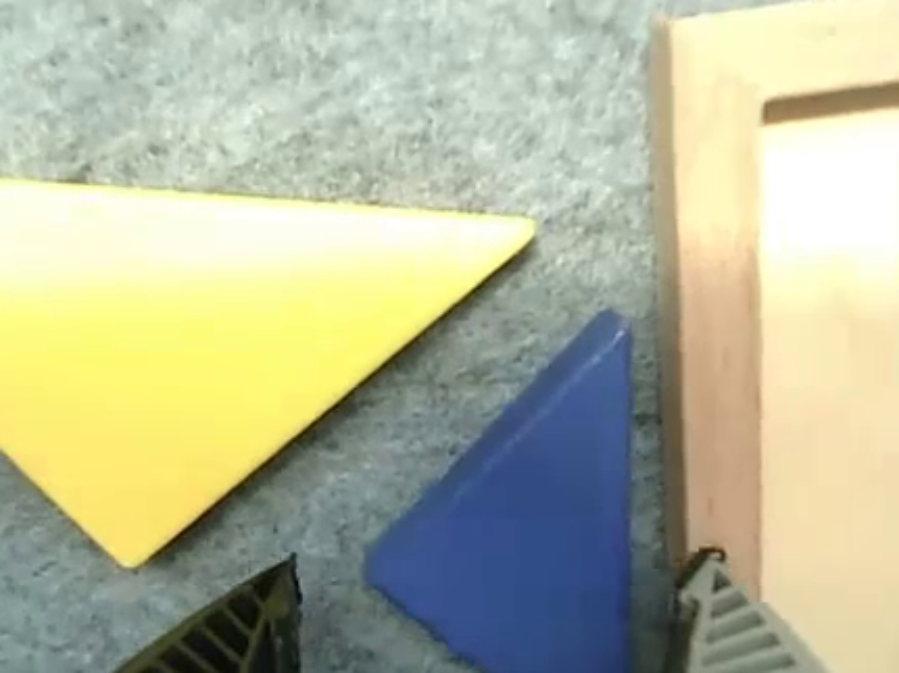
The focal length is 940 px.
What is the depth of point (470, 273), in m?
0.110
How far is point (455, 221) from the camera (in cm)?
10.8
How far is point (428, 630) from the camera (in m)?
0.129
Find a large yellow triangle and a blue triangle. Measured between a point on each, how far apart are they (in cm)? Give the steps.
Large yellow triangle: pixel (136, 338), depth ≈ 11.3 cm
Blue triangle: pixel (507, 561), depth ≈ 12.3 cm
Offset across the image ≈ 5.4 cm
Depth offset = 12.3 - 11.3 = 1.0 cm
Straight-line distance = sqrt(offset across the image^2 + depth offset^2) = sqrt(5.4^2 + 1.0^2) = 5.5 cm
